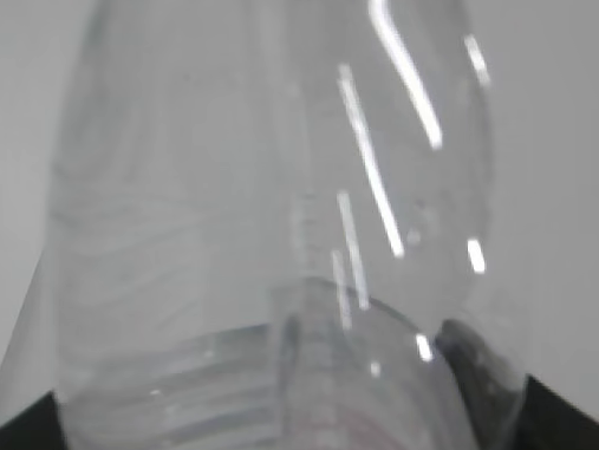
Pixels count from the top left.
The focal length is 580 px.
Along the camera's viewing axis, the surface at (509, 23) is 39.0 centimeters out.
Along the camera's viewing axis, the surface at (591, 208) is 37.1 centimeters out.
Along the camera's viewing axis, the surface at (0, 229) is 46.7 centimeters out.
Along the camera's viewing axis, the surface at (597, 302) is 37.0 centimeters out.
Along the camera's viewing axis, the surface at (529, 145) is 38.6 centimeters out.
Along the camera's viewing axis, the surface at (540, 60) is 38.2 centimeters out.
